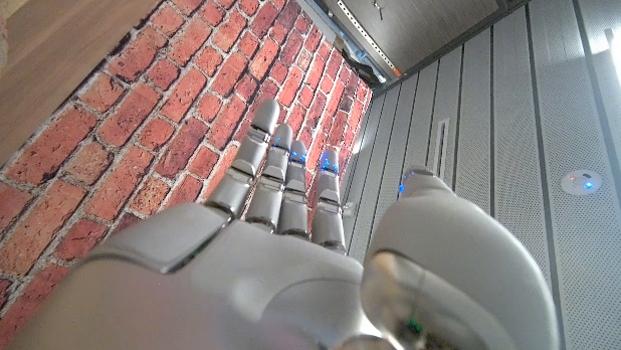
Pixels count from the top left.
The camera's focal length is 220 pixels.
The surface at (487, 92) and the surface at (564, 8) are 2 feet apart.
Looking at the surface at (468, 78) and the surface at (525, 185), what sits nearer the lens is the surface at (525, 185).
Between the surface at (543, 23) and the surface at (525, 185), the distance is 4 feet.
From the lens, the surface at (495, 139) is about 4 feet away.
From the viewpoint of this photo, the surface at (543, 23) is 5 feet away.
Relative to the camera, the surface at (441, 43) sits at a depth of 6 feet.
Looking through the camera, the surface at (564, 8) is about 4 feet away.
The camera is separated from the surface at (487, 92) by 5 feet.
